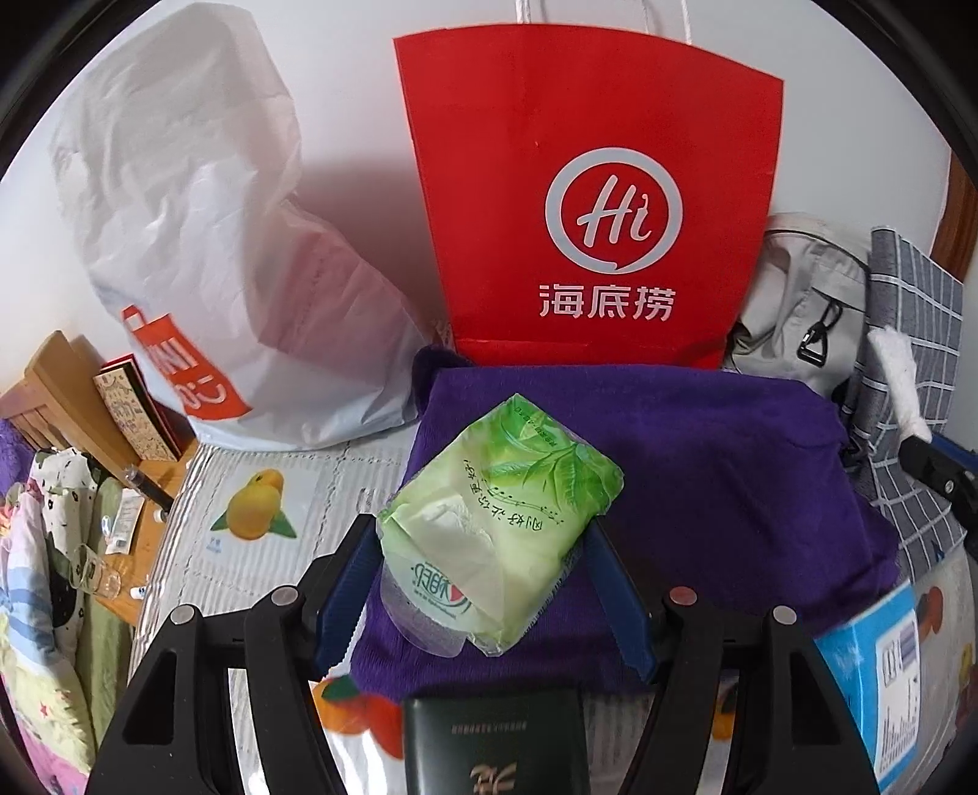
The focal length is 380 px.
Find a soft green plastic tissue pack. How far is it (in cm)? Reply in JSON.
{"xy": [480, 534], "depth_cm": 10.4}
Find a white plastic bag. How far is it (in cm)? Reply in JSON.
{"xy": [283, 343], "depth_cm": 18.0}
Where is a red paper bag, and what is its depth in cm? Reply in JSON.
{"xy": [596, 169], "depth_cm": 16.6}
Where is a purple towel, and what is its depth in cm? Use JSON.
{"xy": [738, 498], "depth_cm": 22.5}
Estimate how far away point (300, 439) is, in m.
0.257
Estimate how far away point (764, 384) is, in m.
0.254
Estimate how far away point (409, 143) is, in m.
0.241
